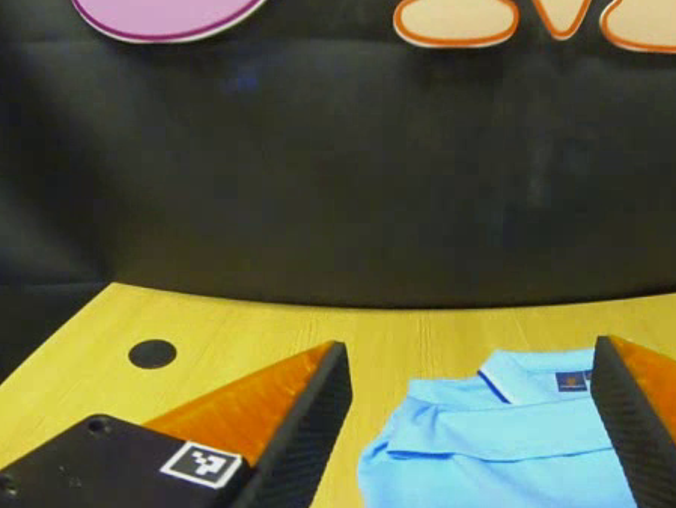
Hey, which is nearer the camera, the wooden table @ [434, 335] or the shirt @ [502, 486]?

the shirt

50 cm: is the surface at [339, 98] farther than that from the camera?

no

